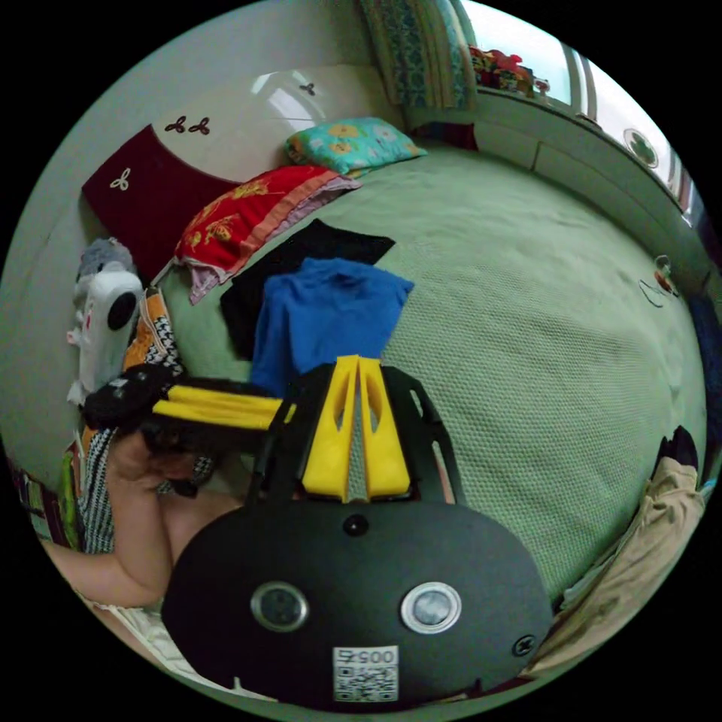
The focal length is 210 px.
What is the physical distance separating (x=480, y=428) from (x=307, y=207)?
2.702 ft

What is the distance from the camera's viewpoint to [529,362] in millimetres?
291

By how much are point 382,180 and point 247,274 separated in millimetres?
674

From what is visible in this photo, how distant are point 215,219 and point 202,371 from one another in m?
0.525

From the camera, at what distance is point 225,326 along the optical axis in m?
0.455

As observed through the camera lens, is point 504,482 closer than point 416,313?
Yes

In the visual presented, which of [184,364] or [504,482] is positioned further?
[184,364]

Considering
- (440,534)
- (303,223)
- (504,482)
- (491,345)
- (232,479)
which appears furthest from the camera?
(232,479)

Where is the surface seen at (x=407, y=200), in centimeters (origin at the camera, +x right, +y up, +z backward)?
(14.0, 53.6, -55.3)

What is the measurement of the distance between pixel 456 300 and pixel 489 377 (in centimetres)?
15.5

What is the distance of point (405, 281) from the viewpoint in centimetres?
38.3

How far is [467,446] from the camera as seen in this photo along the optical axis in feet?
0.871

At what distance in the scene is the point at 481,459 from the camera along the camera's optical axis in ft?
0.829

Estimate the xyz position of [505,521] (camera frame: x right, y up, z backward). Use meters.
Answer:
(0.198, -0.219, -0.203)

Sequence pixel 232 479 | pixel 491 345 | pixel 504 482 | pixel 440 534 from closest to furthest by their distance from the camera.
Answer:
pixel 440 534 → pixel 504 482 → pixel 491 345 → pixel 232 479

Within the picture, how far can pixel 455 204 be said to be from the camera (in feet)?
1.665

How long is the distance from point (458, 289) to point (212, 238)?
29.22 inches

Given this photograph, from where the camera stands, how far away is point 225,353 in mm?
429

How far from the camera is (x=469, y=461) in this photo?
10.10 inches

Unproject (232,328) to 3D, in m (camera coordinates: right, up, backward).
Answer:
(-0.315, 0.088, -0.440)

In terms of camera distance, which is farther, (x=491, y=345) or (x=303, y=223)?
(x=303, y=223)

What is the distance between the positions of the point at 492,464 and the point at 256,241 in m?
0.812

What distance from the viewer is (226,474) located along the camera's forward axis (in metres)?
0.830
